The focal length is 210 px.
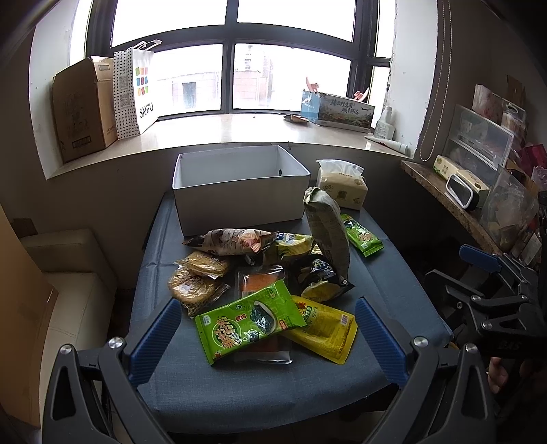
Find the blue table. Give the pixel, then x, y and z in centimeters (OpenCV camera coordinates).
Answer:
(259, 392), at (-1.4, 21.1, 22.7)

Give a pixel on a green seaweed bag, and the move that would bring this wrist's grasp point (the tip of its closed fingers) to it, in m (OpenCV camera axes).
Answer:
(247,321), offset (-0.030, 0.084, 0.146)

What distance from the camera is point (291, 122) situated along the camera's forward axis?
2.751 ft

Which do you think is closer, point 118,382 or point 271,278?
point 118,382

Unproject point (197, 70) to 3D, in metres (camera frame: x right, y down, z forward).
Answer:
(-0.370, -0.850, 0.774)

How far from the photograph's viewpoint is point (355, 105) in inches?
31.01

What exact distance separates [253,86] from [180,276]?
103.4 cm

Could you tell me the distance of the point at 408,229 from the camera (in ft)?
3.160

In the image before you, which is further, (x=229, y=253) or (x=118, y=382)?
(x=229, y=253)

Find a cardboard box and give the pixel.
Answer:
[85, 109]

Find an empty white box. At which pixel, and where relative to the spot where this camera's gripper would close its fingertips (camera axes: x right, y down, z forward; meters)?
(239, 186), offset (-0.060, -0.134, 0.273)

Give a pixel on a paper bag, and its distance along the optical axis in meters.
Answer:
[136, 89], 0.571 meters

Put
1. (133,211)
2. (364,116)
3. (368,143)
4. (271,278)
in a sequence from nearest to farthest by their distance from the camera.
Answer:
(271,278), (133,211), (368,143), (364,116)

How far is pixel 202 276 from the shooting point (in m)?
0.344

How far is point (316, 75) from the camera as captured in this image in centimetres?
89.8

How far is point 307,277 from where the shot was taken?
33.9 centimetres

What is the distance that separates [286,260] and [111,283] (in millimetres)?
862

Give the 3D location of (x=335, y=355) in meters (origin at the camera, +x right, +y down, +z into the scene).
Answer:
(0.098, 0.177, 0.266)

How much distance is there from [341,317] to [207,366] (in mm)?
217

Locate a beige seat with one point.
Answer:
(65, 266)

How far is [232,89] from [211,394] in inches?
46.41

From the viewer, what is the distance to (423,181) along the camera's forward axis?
581 millimetres

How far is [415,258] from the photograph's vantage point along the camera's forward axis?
3.603 ft
